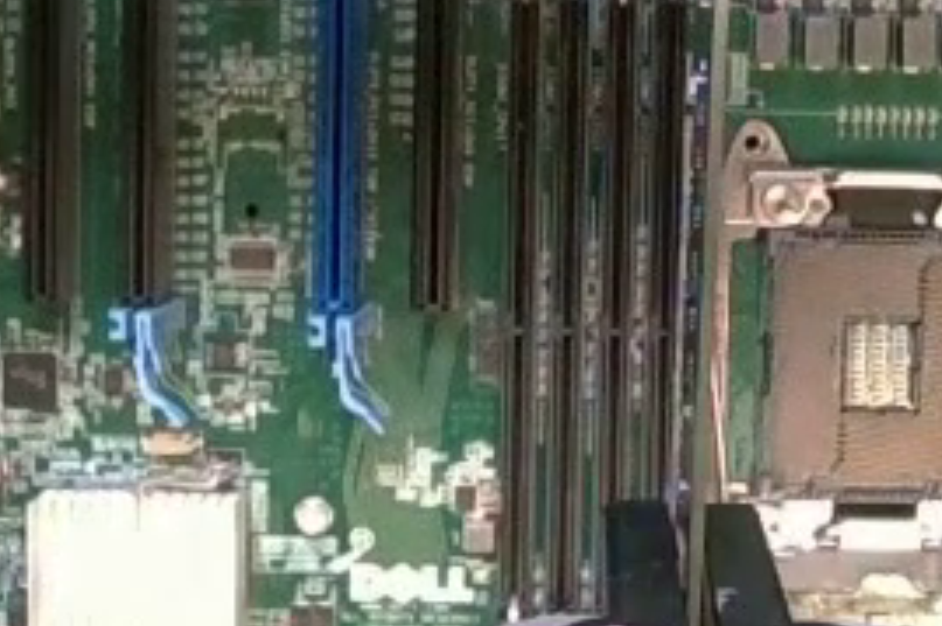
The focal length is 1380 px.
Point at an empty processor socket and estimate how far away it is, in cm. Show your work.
Pixel: (884, 354)
Opposite edges: (884, 236), (884, 487)
Apparent span = 487 - 236 = 251 px
Real span ≈ 5.4 cm
Depth = focal length * real span / apparent span = 1380 * 5.4 / 251 = 29.7 cm
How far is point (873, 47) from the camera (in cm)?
28.9
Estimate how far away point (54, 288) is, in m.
0.285
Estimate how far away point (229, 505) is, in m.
0.291
